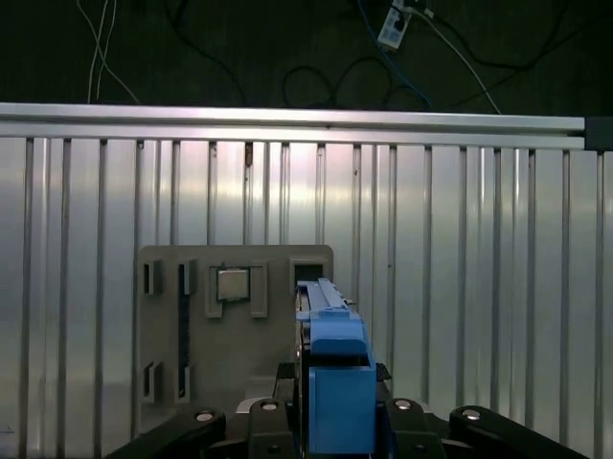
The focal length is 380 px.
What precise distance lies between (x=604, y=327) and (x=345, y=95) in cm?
103.9

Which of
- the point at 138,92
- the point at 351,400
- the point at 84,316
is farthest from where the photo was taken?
the point at 138,92

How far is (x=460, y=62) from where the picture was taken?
128.1 cm

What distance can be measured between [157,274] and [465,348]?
1.133 ft

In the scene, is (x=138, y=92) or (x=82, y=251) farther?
(x=138, y=92)

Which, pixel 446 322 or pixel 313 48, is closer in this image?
pixel 446 322

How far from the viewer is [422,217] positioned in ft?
1.39

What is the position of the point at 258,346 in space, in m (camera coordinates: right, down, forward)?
(-0.049, 0.121, 0.408)

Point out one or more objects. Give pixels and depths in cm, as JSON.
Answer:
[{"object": "holder", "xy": [230, 316], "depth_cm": 40.7}, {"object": "blue bracket", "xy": [336, 383], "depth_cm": 11.8}]

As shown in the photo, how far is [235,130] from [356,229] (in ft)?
0.57

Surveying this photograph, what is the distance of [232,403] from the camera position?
40.8 cm

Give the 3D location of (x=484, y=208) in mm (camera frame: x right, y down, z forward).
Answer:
(202, -28, 425)

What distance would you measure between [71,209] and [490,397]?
510 mm

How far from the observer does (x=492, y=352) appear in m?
0.43

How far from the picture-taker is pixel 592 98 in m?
1.29

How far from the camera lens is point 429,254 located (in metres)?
0.43

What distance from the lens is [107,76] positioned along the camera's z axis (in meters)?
1.26

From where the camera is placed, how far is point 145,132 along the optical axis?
0.42 metres
